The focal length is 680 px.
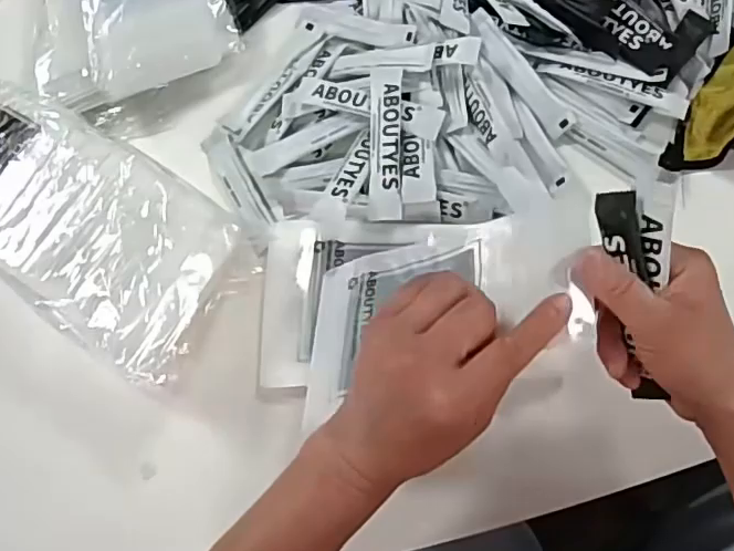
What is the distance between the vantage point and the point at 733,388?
0.30 m

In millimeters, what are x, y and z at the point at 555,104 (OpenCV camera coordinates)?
(140, -132, 493)

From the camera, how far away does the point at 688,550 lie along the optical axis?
56.7 cm

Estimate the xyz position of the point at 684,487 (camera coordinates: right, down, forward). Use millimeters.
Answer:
(293, 197, 561)

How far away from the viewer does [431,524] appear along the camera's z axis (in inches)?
17.22

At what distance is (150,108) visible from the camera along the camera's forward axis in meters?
0.58

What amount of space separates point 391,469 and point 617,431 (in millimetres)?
182

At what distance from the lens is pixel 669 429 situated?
16.31 inches

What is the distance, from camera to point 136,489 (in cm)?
48.3

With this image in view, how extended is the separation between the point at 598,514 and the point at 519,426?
209mm

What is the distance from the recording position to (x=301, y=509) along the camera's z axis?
32.7 cm

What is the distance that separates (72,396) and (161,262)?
153 mm

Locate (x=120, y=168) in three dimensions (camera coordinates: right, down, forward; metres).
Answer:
(-0.185, -0.081, 0.479)

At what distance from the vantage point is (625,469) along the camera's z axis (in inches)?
16.24

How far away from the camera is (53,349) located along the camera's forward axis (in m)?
0.52
